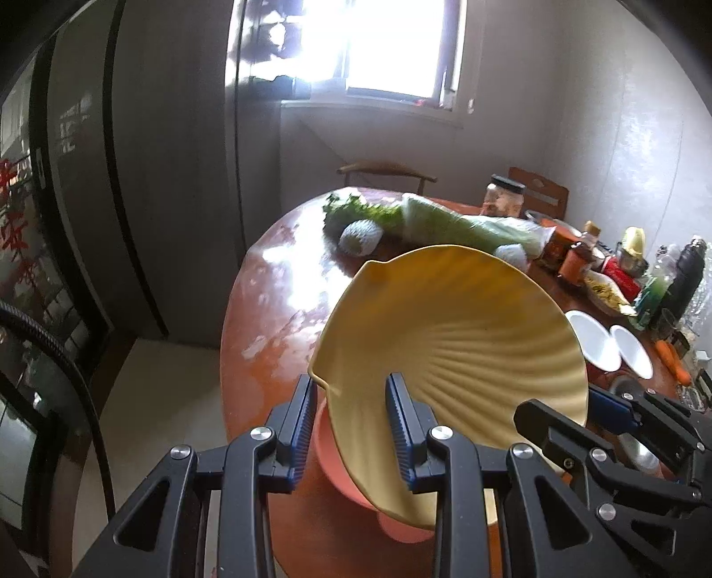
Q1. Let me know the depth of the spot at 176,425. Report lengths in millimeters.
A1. 836mm

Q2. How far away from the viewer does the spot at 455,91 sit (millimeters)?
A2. 973mm

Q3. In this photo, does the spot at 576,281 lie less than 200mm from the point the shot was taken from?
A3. no

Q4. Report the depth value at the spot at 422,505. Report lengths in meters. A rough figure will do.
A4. 0.08m

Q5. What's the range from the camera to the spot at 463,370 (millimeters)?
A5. 135mm

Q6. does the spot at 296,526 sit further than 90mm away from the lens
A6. yes

